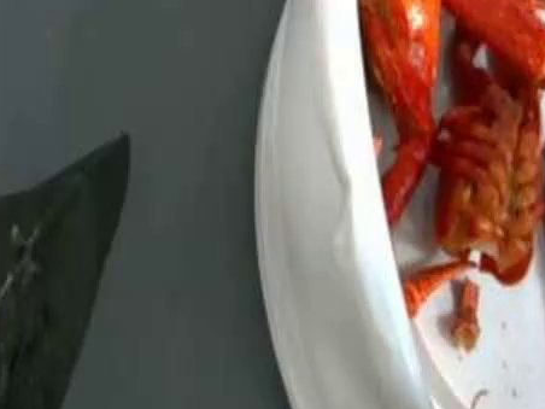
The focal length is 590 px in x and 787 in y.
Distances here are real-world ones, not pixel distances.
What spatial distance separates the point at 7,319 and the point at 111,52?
0.095m

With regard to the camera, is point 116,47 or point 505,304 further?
point 505,304

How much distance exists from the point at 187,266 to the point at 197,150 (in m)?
0.026

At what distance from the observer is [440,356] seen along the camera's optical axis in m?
0.191

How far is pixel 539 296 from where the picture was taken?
20.9cm

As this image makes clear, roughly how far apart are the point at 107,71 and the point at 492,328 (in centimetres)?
14.0

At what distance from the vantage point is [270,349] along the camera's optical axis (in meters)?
0.172

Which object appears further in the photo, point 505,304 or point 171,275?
point 505,304

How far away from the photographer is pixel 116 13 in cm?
17.2

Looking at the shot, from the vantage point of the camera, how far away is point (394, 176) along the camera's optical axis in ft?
0.569

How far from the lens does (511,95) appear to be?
0.180 metres

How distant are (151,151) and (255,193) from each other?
0.103 ft

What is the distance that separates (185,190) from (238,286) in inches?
1.02

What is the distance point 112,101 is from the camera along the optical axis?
16.7cm

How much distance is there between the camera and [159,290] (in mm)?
163

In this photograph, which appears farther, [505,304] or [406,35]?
[505,304]

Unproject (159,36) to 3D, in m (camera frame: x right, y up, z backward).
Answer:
(-0.033, 0.038, -0.175)

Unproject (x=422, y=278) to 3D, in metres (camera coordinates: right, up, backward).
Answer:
(0.048, -0.017, -0.186)

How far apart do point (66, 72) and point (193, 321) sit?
0.063 meters

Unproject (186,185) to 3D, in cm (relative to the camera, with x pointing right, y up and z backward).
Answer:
(-2.5, 0.4, -17.1)

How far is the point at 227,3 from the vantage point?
0.607ft
